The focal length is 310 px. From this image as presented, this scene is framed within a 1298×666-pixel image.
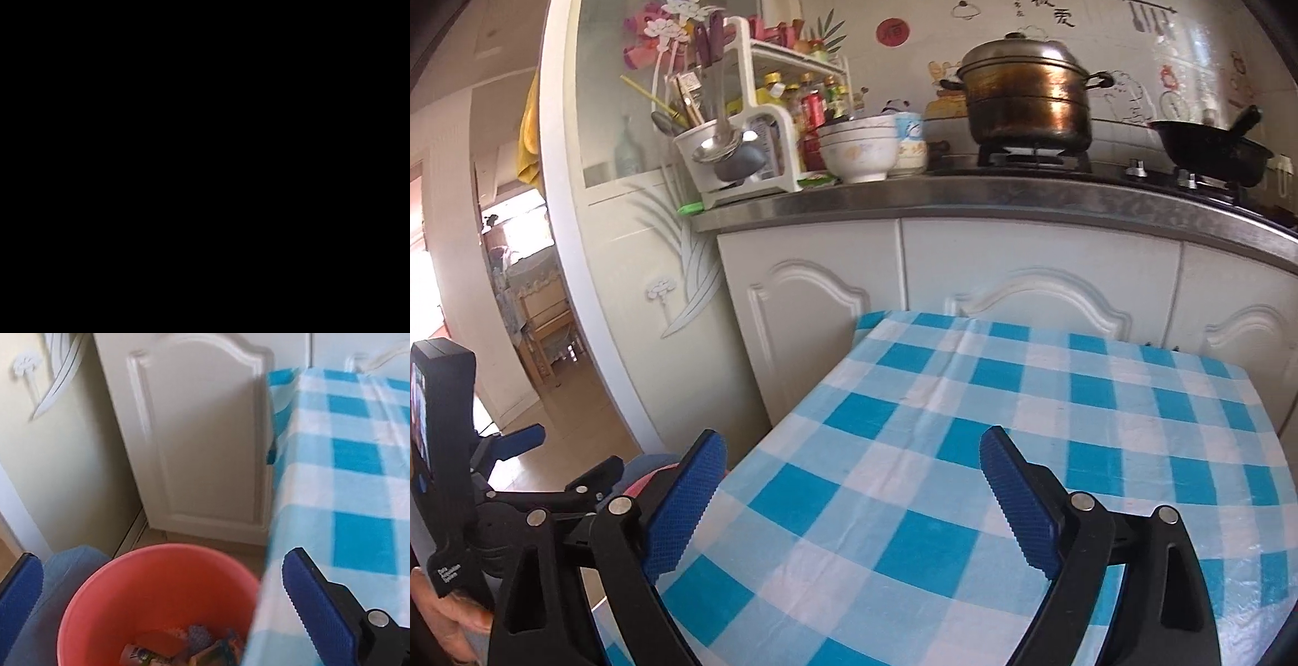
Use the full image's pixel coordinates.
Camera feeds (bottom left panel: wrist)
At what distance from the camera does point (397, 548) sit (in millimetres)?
207

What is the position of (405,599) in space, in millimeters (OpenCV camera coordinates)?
(143, 73, 177)

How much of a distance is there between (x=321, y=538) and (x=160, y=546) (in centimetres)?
17.5

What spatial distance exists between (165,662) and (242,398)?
0.444 m

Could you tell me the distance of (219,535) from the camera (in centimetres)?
82.4

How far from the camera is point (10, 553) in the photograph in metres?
0.994

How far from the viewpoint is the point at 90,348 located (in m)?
0.607

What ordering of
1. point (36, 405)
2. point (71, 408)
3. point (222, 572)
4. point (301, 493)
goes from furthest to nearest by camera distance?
point (71, 408)
point (36, 405)
point (222, 572)
point (301, 493)

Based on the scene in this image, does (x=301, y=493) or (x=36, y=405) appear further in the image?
(x=36, y=405)

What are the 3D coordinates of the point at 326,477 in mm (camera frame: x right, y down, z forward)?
(113, -18, 271)

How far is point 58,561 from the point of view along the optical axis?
361 mm

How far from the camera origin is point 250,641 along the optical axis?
0.180 metres

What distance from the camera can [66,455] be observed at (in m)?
0.619

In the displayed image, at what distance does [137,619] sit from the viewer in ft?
1.272

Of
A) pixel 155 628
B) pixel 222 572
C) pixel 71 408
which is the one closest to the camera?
pixel 222 572

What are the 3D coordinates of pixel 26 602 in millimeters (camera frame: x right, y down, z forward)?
(-61, 38, 92)

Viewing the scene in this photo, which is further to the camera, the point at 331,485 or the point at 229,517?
the point at 229,517

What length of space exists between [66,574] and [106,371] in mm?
405

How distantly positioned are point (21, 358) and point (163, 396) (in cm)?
28.6

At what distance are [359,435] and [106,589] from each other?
0.331 m

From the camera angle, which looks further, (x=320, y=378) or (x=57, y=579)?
(x=320, y=378)

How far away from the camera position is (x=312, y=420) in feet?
1.115

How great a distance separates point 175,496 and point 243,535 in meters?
0.203
